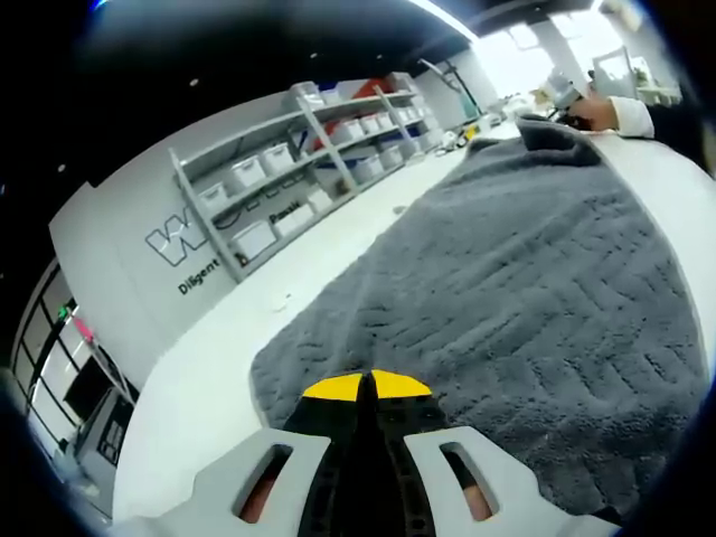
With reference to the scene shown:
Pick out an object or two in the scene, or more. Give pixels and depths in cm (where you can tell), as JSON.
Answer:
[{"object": "grey towel", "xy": [503, 292]}, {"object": "white table", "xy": [225, 369], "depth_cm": 25.5}]

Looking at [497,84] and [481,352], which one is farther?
[497,84]

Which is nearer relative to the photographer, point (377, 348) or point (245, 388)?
point (377, 348)

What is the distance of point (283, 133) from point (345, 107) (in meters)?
0.93

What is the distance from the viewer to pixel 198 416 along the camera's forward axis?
0.602 ft

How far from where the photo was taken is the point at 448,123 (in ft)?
15.42

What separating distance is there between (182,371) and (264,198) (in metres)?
2.53

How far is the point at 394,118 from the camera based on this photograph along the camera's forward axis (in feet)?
10.29

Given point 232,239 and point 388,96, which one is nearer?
point 232,239

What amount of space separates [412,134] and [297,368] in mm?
5071

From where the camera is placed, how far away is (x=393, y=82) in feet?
12.84

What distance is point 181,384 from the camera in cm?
29.0

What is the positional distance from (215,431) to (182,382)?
0.768 feet

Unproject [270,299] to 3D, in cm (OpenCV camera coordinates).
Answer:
(-17.0, 5.7, 41.2)

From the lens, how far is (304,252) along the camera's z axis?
2.037 ft

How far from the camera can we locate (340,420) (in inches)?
2.84

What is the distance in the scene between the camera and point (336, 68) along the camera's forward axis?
9.353ft

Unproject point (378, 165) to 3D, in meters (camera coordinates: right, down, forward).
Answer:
(0.216, -1.388, 2.990)
